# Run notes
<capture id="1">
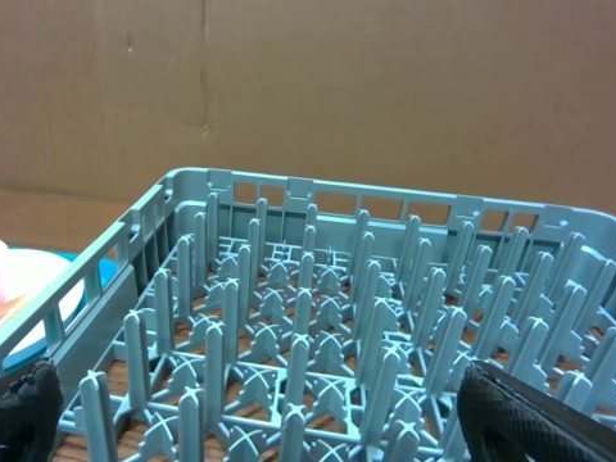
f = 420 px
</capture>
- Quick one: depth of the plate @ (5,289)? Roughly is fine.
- About 388mm.
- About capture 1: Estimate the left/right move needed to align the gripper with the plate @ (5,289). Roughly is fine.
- 239mm left.
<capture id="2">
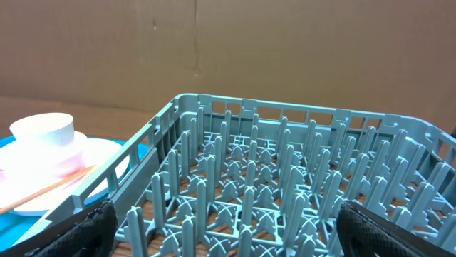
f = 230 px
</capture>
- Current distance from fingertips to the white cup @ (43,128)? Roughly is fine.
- About 354mm.
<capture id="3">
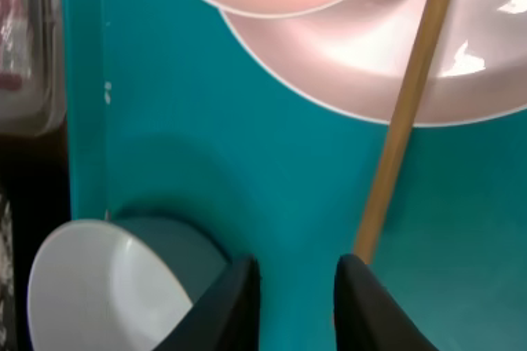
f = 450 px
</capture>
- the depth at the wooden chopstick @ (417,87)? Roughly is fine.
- About 157mm.
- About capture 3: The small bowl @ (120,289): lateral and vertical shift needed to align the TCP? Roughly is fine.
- 103mm left and 131mm down.
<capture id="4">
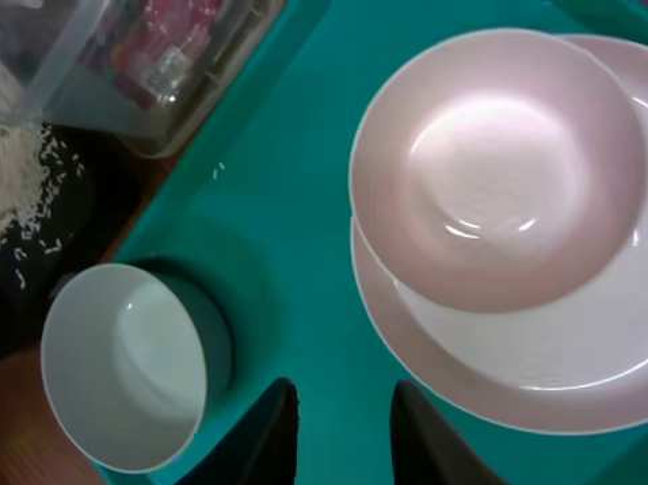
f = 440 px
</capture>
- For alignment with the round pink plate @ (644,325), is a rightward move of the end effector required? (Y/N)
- Y.
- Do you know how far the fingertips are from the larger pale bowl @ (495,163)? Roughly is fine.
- About 171mm.
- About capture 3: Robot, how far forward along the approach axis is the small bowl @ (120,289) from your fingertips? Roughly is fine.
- About 122mm.
